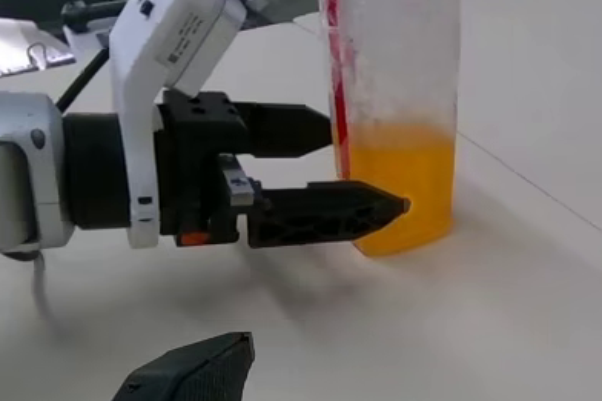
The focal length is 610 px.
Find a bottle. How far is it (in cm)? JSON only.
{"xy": [392, 6], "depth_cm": 24.8}
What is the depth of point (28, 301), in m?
0.296
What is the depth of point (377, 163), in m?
0.291
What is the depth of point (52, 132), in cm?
22.6
